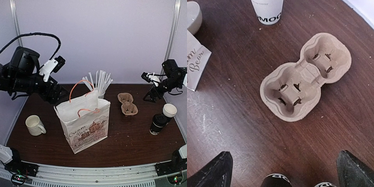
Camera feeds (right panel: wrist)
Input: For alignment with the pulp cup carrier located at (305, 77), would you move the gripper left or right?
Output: right
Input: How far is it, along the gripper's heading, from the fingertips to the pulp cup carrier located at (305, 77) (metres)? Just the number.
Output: 0.201
